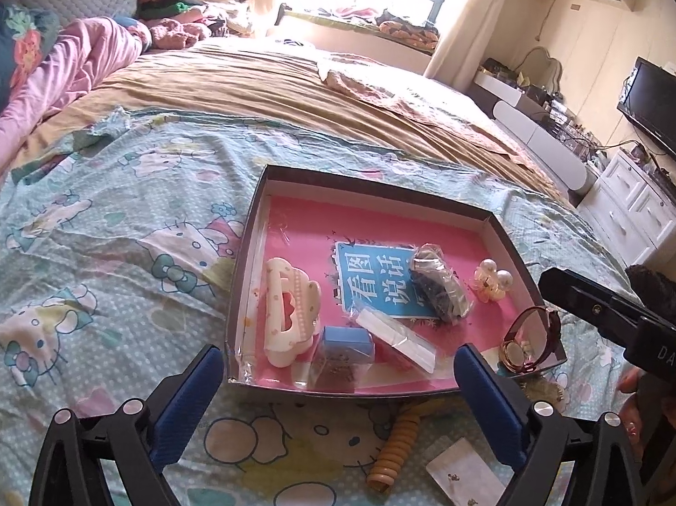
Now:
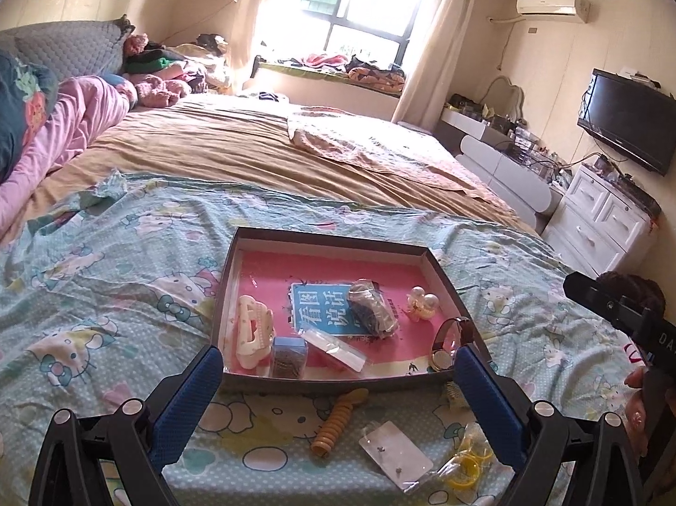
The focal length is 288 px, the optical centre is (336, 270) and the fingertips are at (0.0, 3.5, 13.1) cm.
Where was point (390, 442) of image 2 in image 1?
[464, 468]
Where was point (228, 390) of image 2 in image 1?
[251, 399]
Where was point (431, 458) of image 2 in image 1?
[504, 483]
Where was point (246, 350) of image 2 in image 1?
[280, 343]
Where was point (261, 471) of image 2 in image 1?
out of view
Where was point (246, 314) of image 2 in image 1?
[278, 285]
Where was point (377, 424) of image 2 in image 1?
[448, 441]
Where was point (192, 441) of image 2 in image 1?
[200, 477]
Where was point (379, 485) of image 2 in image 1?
out of view
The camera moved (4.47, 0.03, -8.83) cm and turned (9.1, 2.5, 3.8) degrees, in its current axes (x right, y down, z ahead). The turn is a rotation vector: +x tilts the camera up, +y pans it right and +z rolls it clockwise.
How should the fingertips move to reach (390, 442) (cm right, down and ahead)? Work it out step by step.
Match in image 1: (464, 468)
Lens distortion: too large to triangulate
Estimated depth ≈ 22.0 cm
Right of the camera ≈ 4.8 cm
Down from the camera ≈ 15.4 cm
Offset = (right, down, depth) − fingertips = (4.8, 15.4, 22.0) − (0.0, 3.5, 13.1) = (4.8, 11.9, 8.9) cm
Would the fingertips close on that exact spot? no
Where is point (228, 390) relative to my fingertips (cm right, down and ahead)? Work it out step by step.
Match in image 1: (251, 399)
Lens distortion: large, but it has little effect on this depth
Without the rotation = (251, 399) rotated by (-9.1, -2.5, -3.8) degrees = (240, 468)
Shift in y = 468 − 390 = 78 px
Pixels from centre = 468 − 270 = 198 px
Depth = (focal length × move down − pixels from centre × move ahead) / shift = (288 × 0.03 − 198 × (-8.83)) / 78 = (8.64 − (-1748.34)) / 78 = 1756.98 / 78 = 22.5 cm
Right of the camera ≈ -9.6 cm
Down from the camera ≈ 10.6 cm
Offset = (right, down, depth) − fingertips = (-9.6, 10.6, 22.5) − (0.0, 3.5, 13.1) = (-9.6, 7.1, 9.4) cm
Would the fingertips close on that exact spot? no
